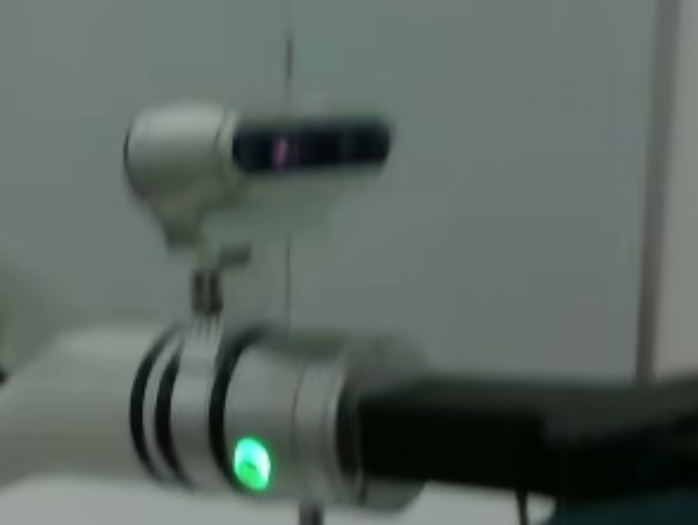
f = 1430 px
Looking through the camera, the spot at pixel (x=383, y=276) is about 58 inches away.
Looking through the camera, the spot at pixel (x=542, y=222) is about 57 inches away.
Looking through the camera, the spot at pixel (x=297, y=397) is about 17 inches away.
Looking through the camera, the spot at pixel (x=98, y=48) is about 55 inches away.
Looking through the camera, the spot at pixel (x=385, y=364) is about 17 inches away.
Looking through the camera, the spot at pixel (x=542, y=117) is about 56 inches away.
